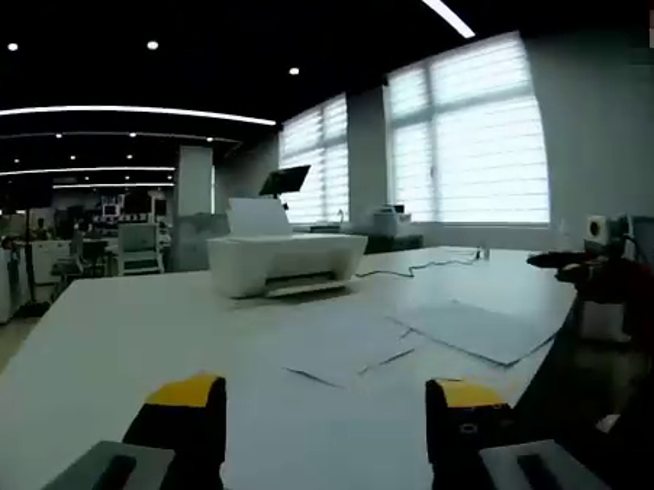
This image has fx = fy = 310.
- the point at [516, 106] depth: 2.1 metres
- the point at [574, 179] distance from lens: 1.7 metres
- range to the point at [516, 171]: 2.2 metres
- farther from lens, the point at [154, 187] or the point at [135, 242]: The point at [154, 187]
- sensor-to-point at [134, 160] distance: 5.5 metres
- estimated 3D distance, the point at [516, 171] to the point at [134, 160]: 6.8 metres
